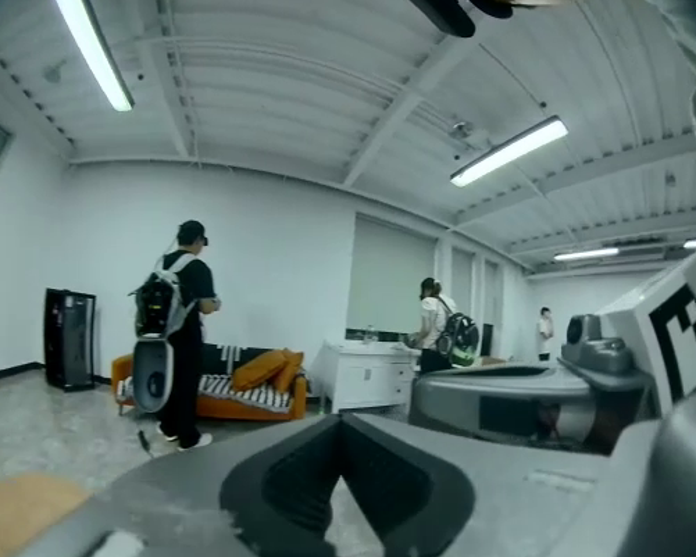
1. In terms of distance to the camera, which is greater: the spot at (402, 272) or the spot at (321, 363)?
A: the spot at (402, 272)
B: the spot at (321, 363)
A
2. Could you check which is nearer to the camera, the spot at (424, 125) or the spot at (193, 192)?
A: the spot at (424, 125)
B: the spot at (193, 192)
A
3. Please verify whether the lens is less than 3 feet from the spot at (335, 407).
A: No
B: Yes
A
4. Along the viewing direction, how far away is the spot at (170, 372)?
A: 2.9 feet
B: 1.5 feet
A
